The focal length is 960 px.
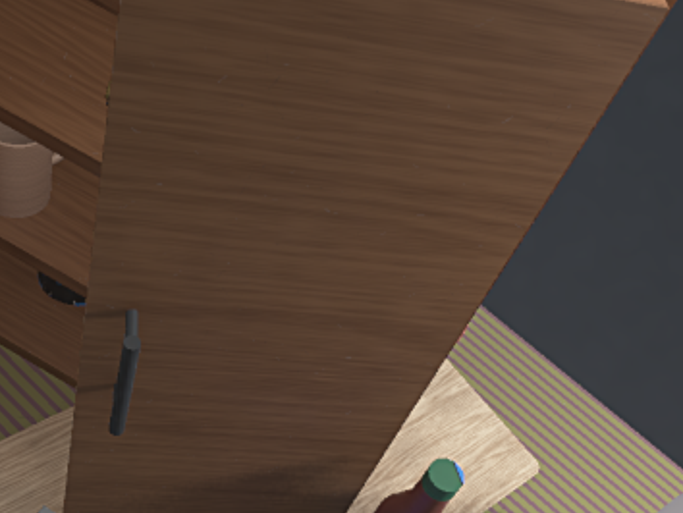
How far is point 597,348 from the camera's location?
2.066m

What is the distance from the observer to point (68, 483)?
2.552ft

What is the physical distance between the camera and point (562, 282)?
2.166m

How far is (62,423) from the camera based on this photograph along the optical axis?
0.944 m

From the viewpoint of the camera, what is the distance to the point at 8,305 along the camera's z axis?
995 mm

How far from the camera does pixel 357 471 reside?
81.2cm

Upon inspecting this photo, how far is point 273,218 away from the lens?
0.553 m

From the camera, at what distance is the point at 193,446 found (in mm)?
751

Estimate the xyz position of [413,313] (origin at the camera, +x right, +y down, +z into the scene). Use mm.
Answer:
(48, 38, 640)

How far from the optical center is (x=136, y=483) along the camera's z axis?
0.789m

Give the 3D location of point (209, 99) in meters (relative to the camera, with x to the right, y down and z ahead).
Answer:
(-0.066, -0.078, 0.480)
